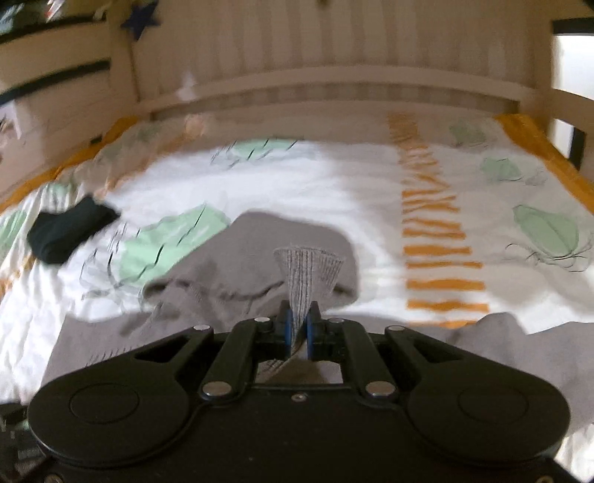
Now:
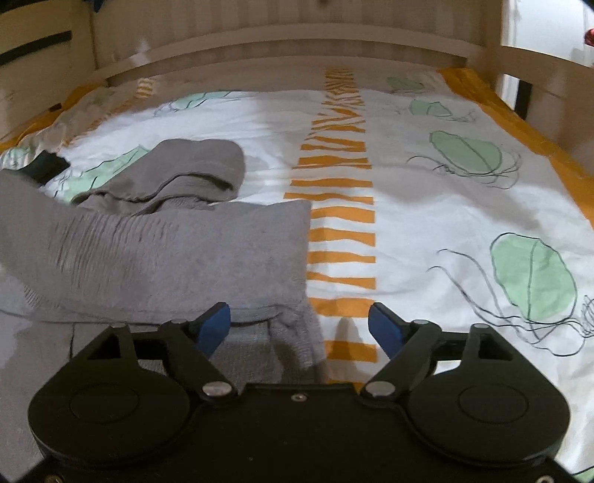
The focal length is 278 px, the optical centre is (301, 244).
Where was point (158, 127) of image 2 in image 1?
[225, 183]
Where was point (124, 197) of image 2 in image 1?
[215, 290]
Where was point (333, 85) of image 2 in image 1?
[399, 137]
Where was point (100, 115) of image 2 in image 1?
[147, 154]
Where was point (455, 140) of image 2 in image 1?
[537, 217]
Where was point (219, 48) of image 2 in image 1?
[272, 87]
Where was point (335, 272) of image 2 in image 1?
hidden
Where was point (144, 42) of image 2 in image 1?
[190, 76]
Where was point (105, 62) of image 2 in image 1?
[148, 95]
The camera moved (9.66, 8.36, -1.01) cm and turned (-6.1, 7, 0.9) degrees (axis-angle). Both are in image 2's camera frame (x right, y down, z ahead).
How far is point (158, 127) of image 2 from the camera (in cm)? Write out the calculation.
Match in image 1: (225, 183)
Lens distortion: too large to triangulate
Depth by eye: about 55.3 cm
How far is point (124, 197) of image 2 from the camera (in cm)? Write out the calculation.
Match in image 1: (215, 290)
Lens distortion: too large to triangulate
Depth by eye: about 30.0 cm
